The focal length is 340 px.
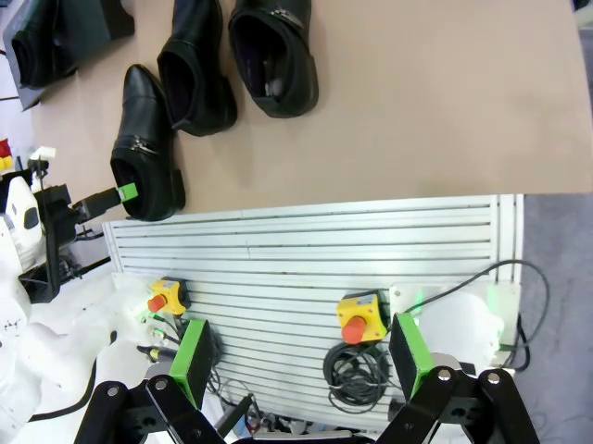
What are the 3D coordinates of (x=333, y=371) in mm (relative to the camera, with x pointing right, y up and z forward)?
(79, -309, 685)

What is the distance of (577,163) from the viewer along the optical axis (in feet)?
0.995

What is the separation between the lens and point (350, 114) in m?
0.406

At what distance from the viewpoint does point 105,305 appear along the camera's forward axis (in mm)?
771

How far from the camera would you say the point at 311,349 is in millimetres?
726

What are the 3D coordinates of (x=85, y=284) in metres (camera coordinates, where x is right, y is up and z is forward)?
(-0.759, -0.200, 1.039)

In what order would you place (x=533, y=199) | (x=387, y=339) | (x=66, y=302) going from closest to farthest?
1. (x=387, y=339)
2. (x=66, y=302)
3. (x=533, y=199)

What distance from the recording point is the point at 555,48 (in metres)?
0.271

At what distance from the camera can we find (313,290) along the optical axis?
67.5 cm

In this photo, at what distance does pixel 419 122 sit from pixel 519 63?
5.98 inches

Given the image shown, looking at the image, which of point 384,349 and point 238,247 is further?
point 238,247

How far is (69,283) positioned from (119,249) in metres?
0.318

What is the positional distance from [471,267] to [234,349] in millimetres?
604

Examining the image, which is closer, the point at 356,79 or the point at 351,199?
the point at 356,79

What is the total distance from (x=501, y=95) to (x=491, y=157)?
7.7 cm

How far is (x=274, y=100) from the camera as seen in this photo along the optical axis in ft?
1.116

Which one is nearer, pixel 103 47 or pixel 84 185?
pixel 103 47

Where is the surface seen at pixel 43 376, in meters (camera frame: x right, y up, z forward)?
(-0.578, -0.336, 0.558)

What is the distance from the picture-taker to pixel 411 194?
407mm

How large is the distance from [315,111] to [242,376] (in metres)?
0.725

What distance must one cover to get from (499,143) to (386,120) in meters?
0.143

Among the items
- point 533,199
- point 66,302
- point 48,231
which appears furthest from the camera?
point 533,199

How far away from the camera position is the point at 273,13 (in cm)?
32.5
